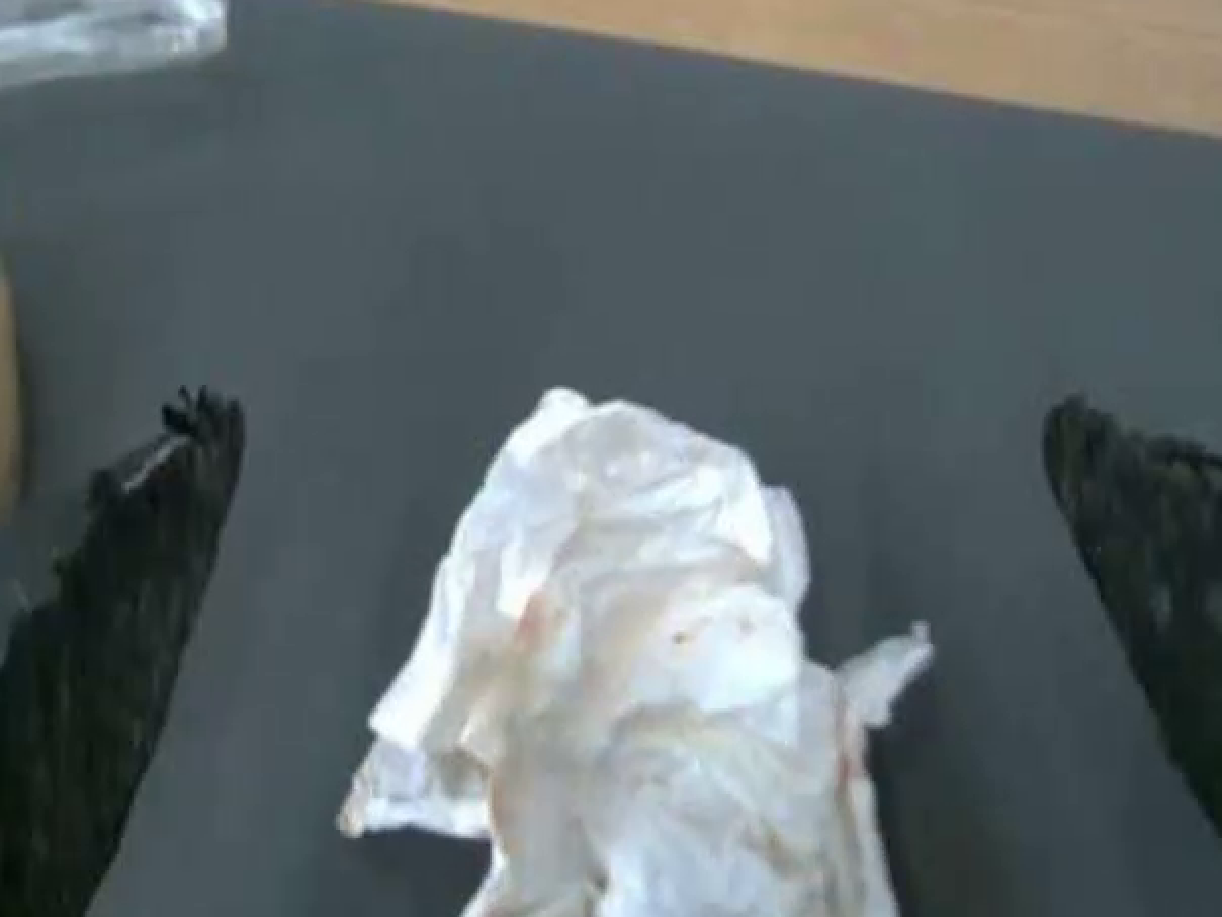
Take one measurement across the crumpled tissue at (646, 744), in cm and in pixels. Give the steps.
True size ≈ 5.9 cm
Edges: (373, 712), (868, 770)
Size in the image = √((868 - 373)² + (770 - 712)²) = 498 px
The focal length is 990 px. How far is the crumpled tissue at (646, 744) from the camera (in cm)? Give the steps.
Distance = focal length · true size / size in the image = 990 · 5.9 / 498 = 11.7 cm
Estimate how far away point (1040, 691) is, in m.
0.144
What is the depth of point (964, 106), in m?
0.216
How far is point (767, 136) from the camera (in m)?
0.206
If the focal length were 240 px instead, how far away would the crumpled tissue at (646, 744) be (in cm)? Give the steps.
Distance = focal length · true size / size in the image = 240 · 5.9 / 498 = 2.8 cm
